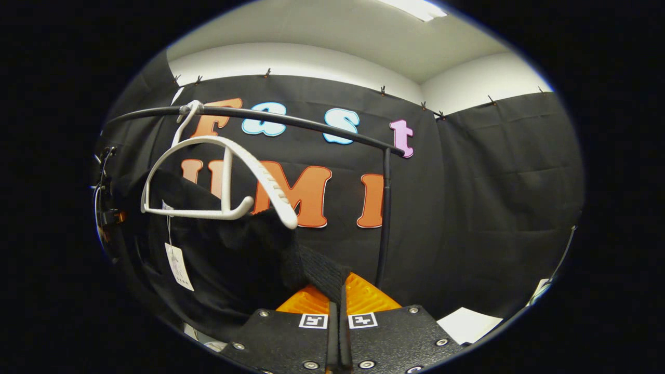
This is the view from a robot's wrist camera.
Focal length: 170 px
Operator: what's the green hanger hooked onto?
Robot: the hanger's white, and it's on a black bar
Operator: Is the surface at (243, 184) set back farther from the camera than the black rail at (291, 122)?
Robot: yes
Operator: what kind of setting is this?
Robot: indoor space with black cloth backdrops
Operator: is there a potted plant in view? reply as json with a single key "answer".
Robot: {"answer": "no"}
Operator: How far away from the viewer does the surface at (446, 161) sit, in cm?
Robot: 101.3 cm
